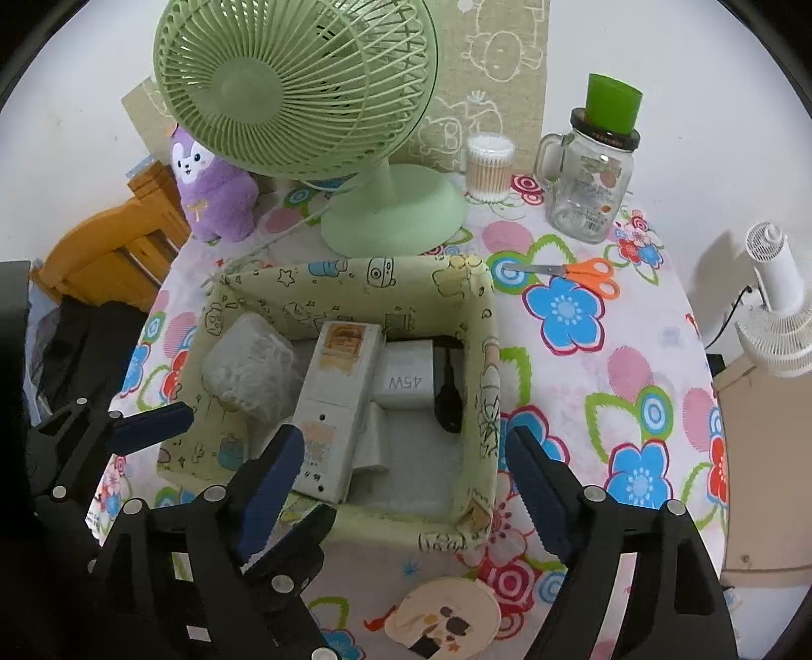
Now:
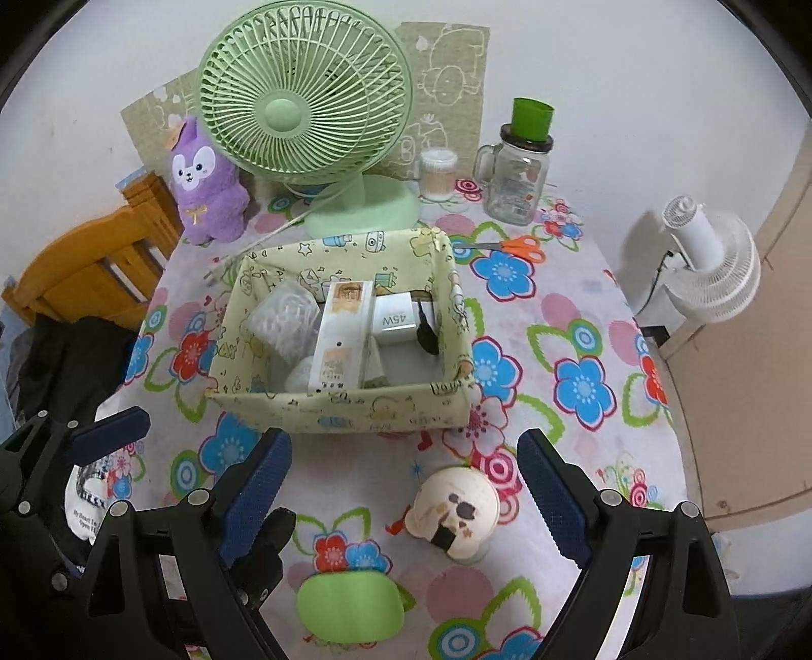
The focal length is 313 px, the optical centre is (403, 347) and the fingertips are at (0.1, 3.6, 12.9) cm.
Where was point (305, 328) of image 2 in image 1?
[287, 380]
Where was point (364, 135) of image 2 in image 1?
[361, 122]
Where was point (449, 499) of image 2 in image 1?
[440, 612]
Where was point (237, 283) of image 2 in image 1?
[204, 318]
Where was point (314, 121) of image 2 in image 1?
[290, 99]
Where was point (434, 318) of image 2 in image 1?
[462, 381]
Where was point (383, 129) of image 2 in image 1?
[392, 114]
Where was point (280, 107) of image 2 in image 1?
[242, 82]
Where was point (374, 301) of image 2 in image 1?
[381, 352]
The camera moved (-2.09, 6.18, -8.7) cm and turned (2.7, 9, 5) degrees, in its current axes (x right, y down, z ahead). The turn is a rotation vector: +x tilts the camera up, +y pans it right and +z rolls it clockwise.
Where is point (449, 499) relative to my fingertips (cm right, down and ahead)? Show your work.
Same point in image 1: (440, 612)
Lens distortion: too large to triangulate
Estimated depth ≈ 24.0 cm
Right of the camera ≈ 3.9 cm
Down from the camera ≈ 12.9 cm
From the fingertips = (right, down, depth) - fingertips = (3.9, 12.9, 24.0) - (0.1, 3.6, 12.9) = (3.8, 9.3, 11.1) cm
If I closed now, would that point be between the fingertips? no
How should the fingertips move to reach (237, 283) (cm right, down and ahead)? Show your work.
Same point in image 1: (204, 318)
Lens distortion: too large to triangulate
Estimated depth ≈ 25.1 cm
Right of the camera ≈ -15.0 cm
Down from the camera ≈ -5.8 cm
From the fingertips = (right, down, depth) - fingertips = (-15.0, -5.8, 25.1) - (0.1, 3.6, 12.9) = (-15.1, -9.4, 12.2) cm
If I closed now, would that point be between the fingertips? no
